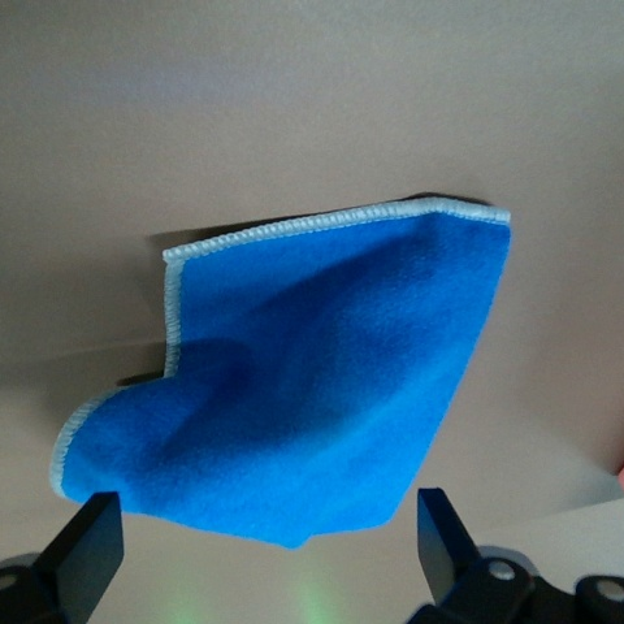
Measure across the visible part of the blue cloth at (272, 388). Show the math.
Actual size ≈ 12.1 cm
Edges: (238, 535), (312, 217)
Size in the image = √((312 - 238)² + (535 - 217)²) = 326 px
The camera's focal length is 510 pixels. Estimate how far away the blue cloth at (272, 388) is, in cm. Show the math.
Distance from the camera = focal length · actual size / size in the image = 510 · 12.1 / 326 = 18.9 cm
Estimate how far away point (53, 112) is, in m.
0.140
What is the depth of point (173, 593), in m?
0.337
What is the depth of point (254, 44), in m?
0.141
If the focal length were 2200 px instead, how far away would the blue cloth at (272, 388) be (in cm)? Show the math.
Distance from the camera = focal length · actual size / size in the image = 2200 · 12.1 / 326 = 81.7 cm
